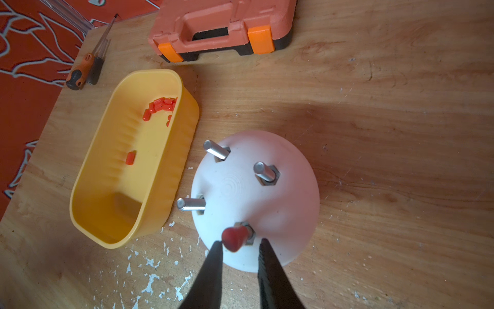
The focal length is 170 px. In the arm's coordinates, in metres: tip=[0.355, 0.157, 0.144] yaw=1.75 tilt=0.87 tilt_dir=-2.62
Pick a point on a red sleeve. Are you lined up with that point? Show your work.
Red sleeve: pixel (234, 237)
Spot straight below the gripper: (248, 246)
Gap right in the picture ~ 0.001 m
Gap up in the picture ~ 0.007 m
Picture right, in the arm's axes = (cos(yaw), sin(yaw)) = (cos(1.75), sin(1.75)) = (-0.178, 0.984)
Picture up, in the arm's axes = (-sin(yaw), cos(yaw)) = (-0.984, -0.178)
Move = gap right * picture right + gap up * picture up = 0.001 * (-0.178, 0.984) + 0.007 * (-0.984, -0.178) = (-0.007, 0.000) m
Goal = tip + move = (0.355, 0.157) + (-0.007, 0.000) = (0.348, 0.157) m
Length of the move = sqrt((-0.007)**2 + 0.000**2) = 0.007 m
Lined up (within 0.02 m)? 0.007 < 0.02, so yes
